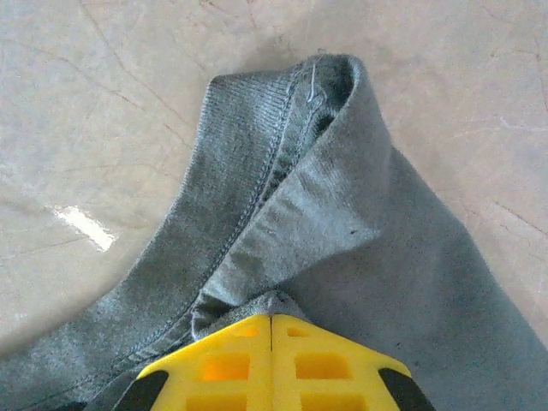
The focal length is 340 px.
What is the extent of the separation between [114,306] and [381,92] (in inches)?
4.52

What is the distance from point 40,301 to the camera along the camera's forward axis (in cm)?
12.2

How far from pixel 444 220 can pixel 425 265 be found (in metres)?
0.016

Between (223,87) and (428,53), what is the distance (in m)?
0.062

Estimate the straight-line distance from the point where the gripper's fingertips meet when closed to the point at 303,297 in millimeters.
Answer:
18

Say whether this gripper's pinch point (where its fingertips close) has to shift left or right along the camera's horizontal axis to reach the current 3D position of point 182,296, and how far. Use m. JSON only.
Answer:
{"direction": "left", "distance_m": 0.030}

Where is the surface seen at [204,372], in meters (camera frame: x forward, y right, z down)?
(0.070, -0.014, 0.035)

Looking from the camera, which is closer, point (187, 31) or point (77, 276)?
point (187, 31)

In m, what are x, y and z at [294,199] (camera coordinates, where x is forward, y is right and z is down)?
(0.095, 0.007, -0.002)

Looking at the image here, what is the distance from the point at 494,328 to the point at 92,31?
0.166m

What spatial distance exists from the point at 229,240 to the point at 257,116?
0.129 feet

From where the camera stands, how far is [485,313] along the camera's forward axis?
0.122m

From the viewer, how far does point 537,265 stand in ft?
0.426

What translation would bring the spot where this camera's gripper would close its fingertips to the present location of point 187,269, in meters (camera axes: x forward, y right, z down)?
(0.019, -0.028, -0.014)

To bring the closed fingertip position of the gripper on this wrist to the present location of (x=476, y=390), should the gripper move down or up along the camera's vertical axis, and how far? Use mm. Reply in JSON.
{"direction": "down", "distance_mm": 37}

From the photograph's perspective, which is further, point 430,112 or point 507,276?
point 507,276

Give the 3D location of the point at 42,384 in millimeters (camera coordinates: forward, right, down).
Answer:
(125, -85, 67)

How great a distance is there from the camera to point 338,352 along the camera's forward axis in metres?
0.070

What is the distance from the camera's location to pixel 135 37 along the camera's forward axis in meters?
0.094

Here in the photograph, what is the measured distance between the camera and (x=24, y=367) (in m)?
0.124

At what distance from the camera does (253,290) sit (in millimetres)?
102

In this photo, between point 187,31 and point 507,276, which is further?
point 507,276

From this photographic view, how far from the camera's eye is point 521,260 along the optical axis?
0.129m

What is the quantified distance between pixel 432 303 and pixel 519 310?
50 millimetres

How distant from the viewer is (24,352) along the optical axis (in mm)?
123
